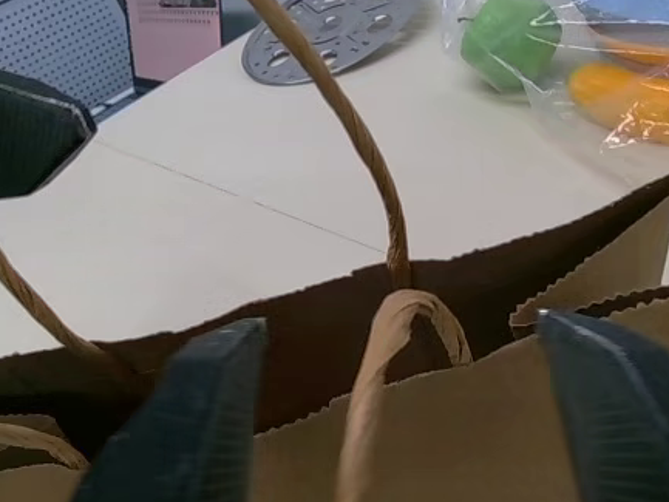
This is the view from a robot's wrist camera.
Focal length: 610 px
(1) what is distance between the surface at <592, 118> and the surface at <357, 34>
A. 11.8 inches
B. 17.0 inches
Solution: A
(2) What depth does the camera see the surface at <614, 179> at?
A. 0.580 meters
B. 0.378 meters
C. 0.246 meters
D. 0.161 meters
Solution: B
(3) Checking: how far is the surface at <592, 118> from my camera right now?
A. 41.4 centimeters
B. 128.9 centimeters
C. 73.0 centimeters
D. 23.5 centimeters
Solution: A
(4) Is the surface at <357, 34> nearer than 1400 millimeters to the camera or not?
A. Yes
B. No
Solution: A
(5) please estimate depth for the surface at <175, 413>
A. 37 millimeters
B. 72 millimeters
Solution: B
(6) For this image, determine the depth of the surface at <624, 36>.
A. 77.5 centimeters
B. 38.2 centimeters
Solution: B
